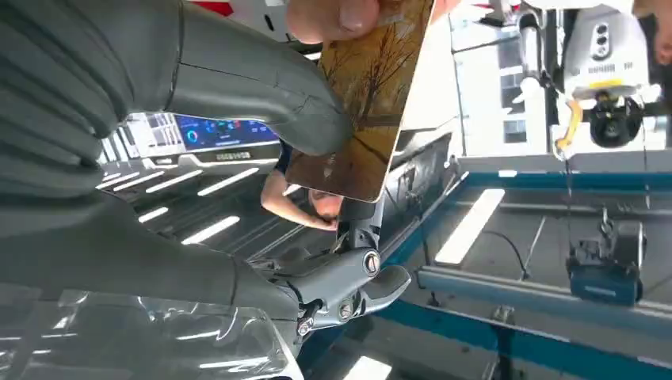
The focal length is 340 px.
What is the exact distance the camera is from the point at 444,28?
17.463 feet

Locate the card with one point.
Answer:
[368, 95]
